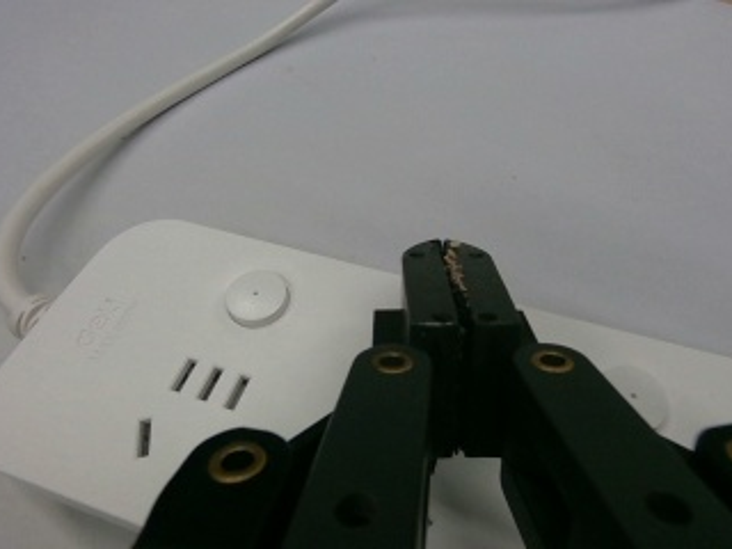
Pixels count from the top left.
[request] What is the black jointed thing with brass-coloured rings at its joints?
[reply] a robot gripper
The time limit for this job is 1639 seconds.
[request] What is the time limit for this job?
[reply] The time limit is 1639 seconds.
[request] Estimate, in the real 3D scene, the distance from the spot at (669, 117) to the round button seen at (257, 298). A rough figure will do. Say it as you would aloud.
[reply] Nineteen centimetres.
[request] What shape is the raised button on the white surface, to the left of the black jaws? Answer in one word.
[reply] round
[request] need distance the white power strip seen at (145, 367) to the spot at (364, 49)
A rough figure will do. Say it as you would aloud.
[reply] Twenty centimetres.
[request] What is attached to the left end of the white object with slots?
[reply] a white cable
